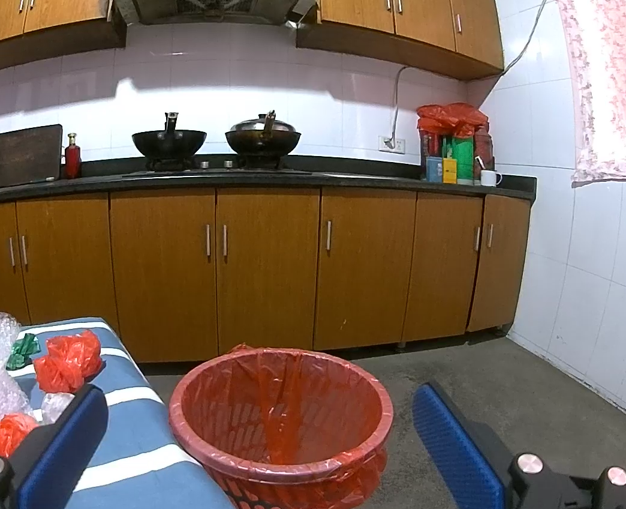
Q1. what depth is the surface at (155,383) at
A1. about 124.5 centimetres

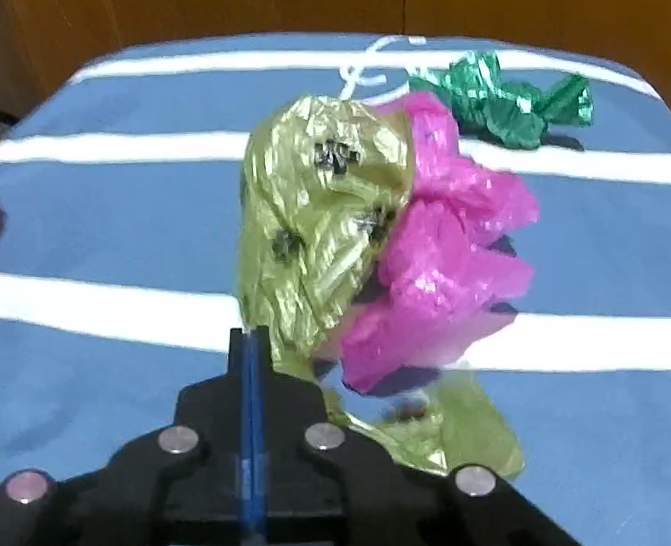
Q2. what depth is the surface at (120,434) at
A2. about 16.4 centimetres

